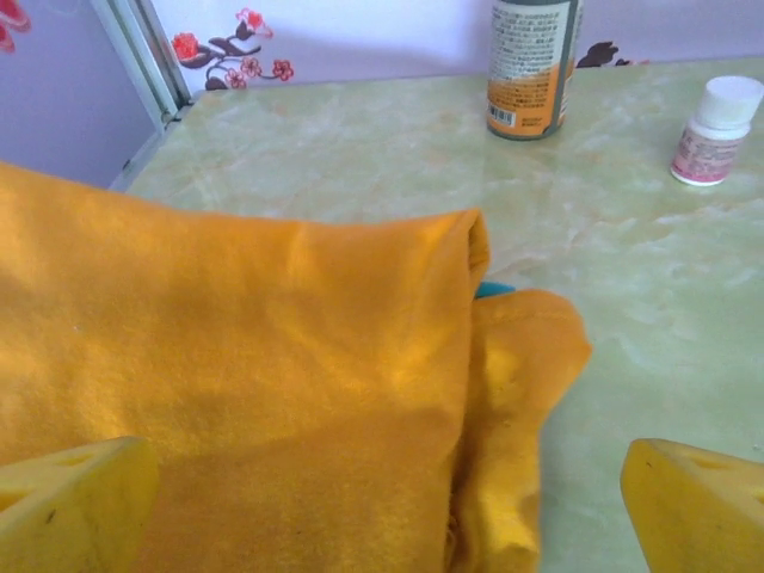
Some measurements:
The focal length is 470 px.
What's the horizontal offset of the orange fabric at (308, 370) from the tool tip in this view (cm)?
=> 2.4 cm left, roughly.
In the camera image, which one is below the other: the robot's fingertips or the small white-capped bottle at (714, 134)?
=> The robot's fingertips appear below the small white-capped bottle at (714, 134) in the camera image.
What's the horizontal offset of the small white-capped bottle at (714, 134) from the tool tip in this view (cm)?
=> 16.6 cm right, roughly.
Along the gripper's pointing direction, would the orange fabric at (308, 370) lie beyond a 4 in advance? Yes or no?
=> No.
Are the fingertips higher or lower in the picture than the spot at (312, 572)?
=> In the picture, the fingertips appear higher than the spot at (312, 572).
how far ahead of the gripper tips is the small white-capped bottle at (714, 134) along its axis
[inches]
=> 7.1 in in the pointing direction.
